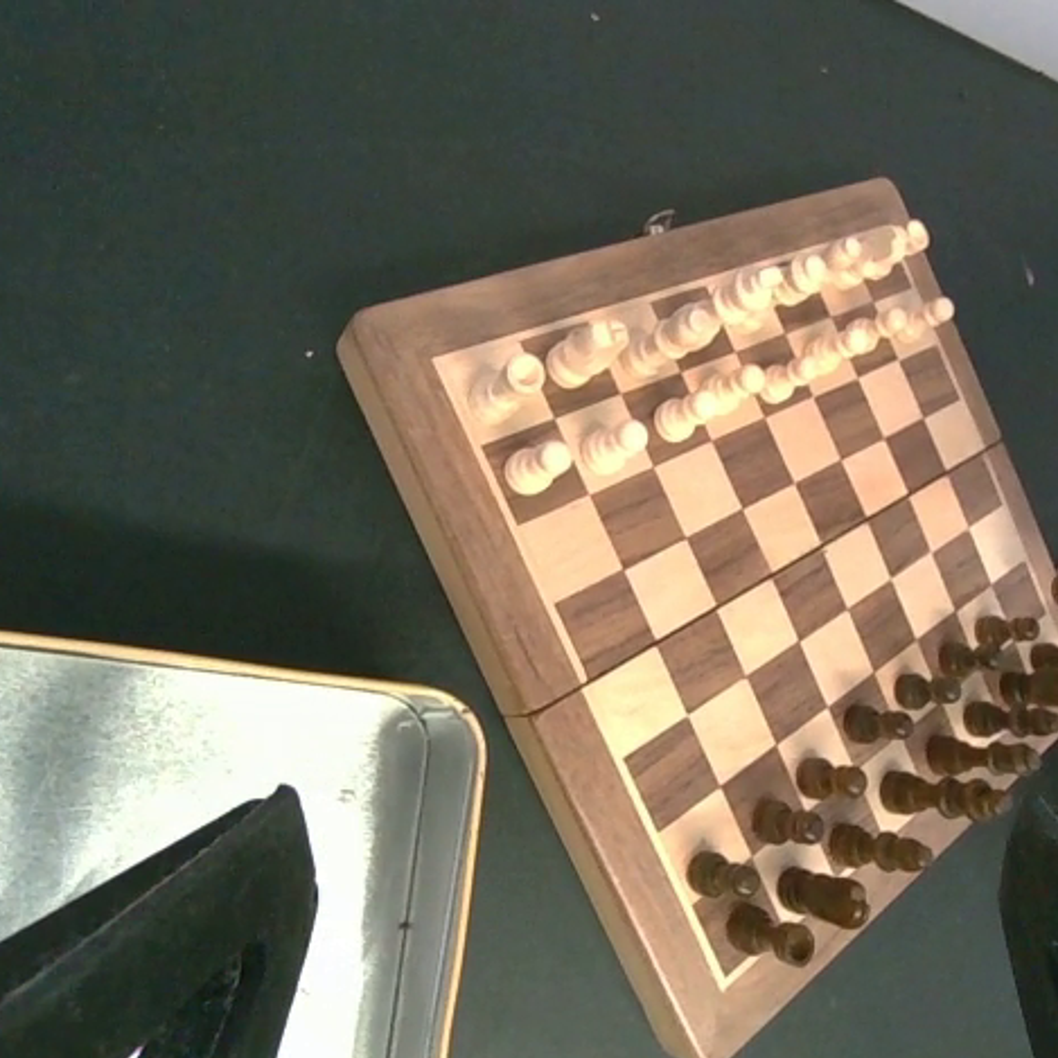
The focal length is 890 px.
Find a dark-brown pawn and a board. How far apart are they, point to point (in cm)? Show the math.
Dark-brown pawn: pixel (754, 935), depth: about 31.1 cm
Board: pixel (680, 619), depth: about 32.8 cm
Gap in the image plane: about 11.3 cm
Depth gap = 32.8 - 31.1 = 1.7 cm
Straight-line distance = sqrt(gap in the image plane^2 + depth gap^2) = sqrt(11.3^2 + 1.7^2) = 11.4 cm
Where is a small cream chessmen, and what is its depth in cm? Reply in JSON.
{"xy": [533, 468], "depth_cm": 29.1}
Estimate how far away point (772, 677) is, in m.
0.346
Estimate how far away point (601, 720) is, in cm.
30.4
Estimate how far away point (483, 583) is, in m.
0.290
